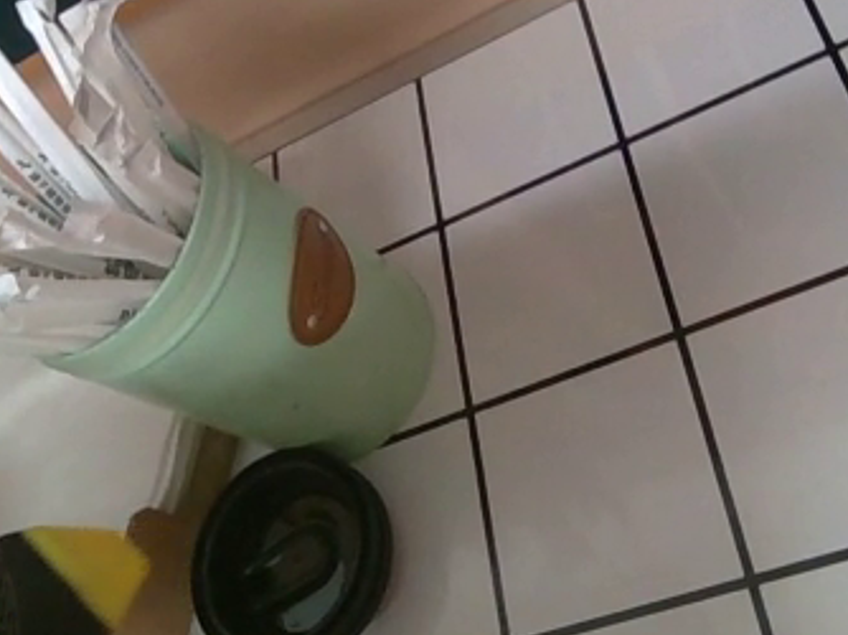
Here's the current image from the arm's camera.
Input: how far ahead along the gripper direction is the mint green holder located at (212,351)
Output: Measured along the approach axis, the fingertips are short of the mint green holder by 24.2 cm.
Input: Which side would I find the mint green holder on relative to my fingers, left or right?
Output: To reach the mint green holder, the hand has to go left.
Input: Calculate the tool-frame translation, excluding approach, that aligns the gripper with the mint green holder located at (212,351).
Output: To center the mint green holder located at (212,351) on the tool axis, the gripper moves 9.8 cm to the left and 13.8 cm down.
